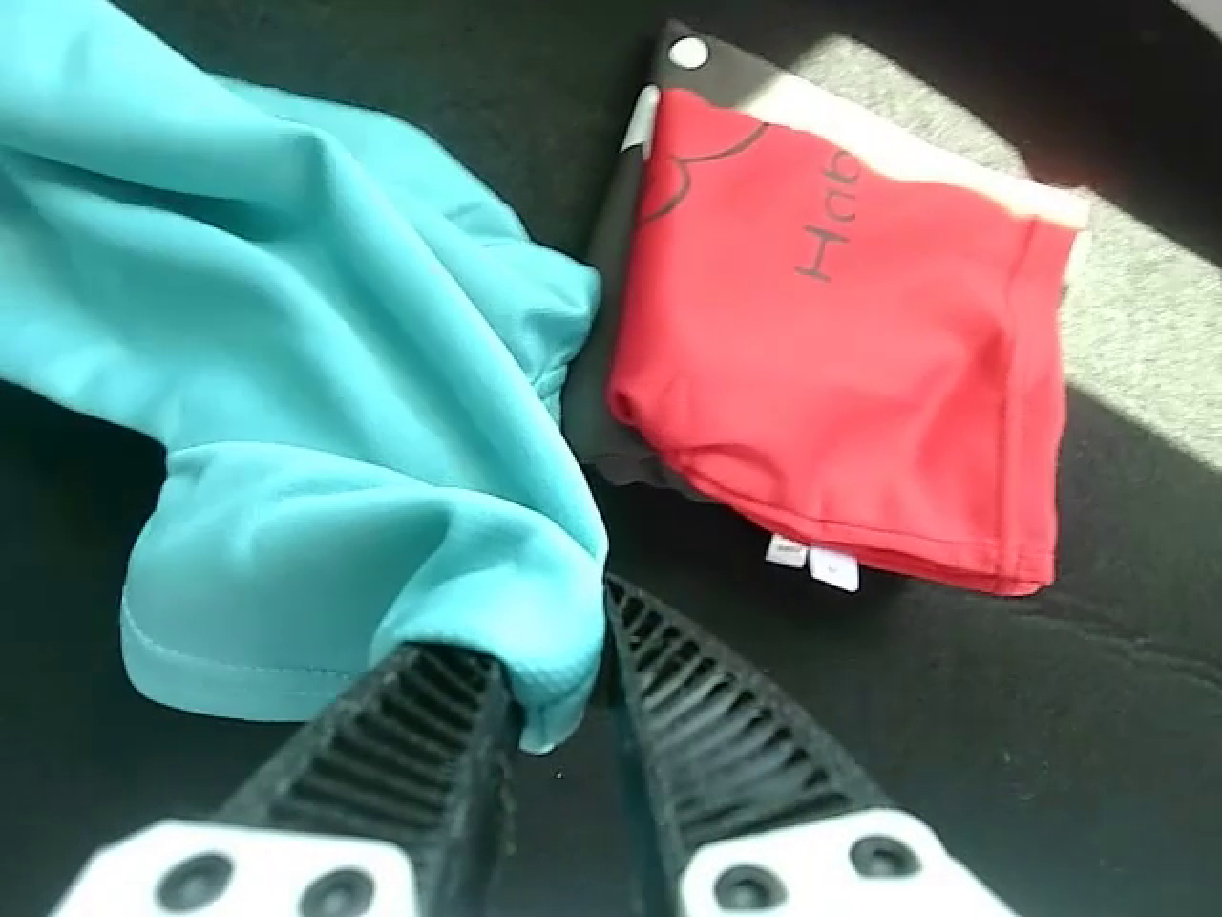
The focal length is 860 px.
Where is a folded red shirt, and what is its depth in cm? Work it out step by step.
Location: (860, 365)
Edge pixels: (597, 233), (1060, 437)
Span in pixels = √((1060 - 597)² + (437 - 233)²) = 506 px
True span ≈ 16.8 cm
Distance from the camera = focal length · true span / span in pixels = 860 · 16.8 / 506 = 28.6 cm
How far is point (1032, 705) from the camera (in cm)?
35.1
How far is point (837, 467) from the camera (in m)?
0.259
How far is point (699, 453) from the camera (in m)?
0.237
